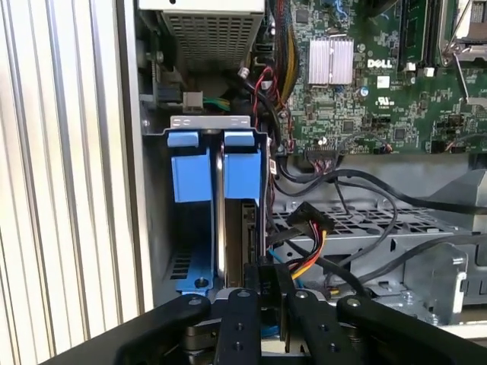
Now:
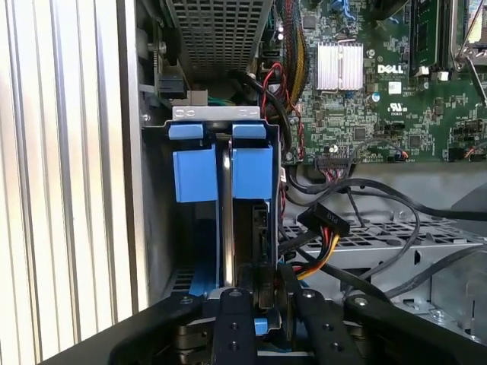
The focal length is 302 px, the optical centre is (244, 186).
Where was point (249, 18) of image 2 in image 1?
[241, 26]
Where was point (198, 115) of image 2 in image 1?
[193, 124]
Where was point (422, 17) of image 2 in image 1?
[412, 13]
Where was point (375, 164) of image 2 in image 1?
[362, 155]
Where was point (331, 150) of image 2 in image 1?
[320, 142]
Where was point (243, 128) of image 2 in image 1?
[234, 137]
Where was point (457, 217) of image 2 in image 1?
[434, 207]
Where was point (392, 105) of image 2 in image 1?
[380, 99]
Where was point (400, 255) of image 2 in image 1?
[378, 243]
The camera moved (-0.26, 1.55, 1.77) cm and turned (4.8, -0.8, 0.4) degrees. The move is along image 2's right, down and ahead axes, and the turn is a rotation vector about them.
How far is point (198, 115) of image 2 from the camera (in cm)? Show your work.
In image 1: (193, 124)
Lens distortion: small
With the camera's turn undone = (193, 124) rotated by (-4.8, 0.8, -0.4) degrees = (198, 150)
Disparity in y = 150 - 115 = 35 px
Pixels from centre = 150 - 186 = -36 px
Depth = (focal length × move down - pixels from centre × move ahead) / disparity = (302 × 1.55 - (-36) × 1.77) / 35 = (468.1 - (-63.72)) / 35 = 531.82 / 35 = 15.2 cm
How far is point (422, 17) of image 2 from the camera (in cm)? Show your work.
In image 1: (412, 13)
Lens distortion: small
With the camera's turn undone = (412, 13) rotated by (-4.8, 0.8, -0.4) degrees = (409, 43)
Disparity in y = 43 - 17 = 26 px
Pixels from centre = 43 - 186 = -143 px
Depth = (focal length × move down - pixels from centre × move ahead) / disparity = (302 × 1.55 - (-143) × 1.77) / 26 = (468.1 - (-253.11)) / 26 = 721.21 / 26 = 27.7 cm
